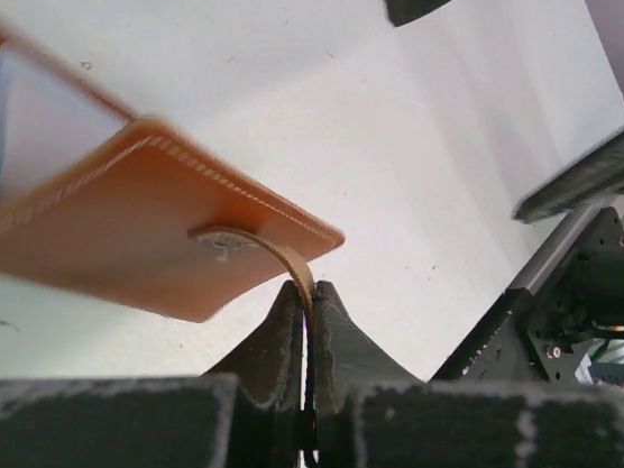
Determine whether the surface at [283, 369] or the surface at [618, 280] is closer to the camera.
surface at [283, 369]
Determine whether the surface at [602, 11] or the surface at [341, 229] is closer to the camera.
surface at [341, 229]
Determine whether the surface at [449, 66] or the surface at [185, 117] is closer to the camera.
surface at [185, 117]
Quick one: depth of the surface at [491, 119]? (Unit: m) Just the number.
0.387
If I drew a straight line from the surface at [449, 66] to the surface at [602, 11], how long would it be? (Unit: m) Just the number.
0.348
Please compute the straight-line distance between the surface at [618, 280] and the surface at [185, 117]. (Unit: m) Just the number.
0.342
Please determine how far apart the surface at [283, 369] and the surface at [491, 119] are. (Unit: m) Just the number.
0.360
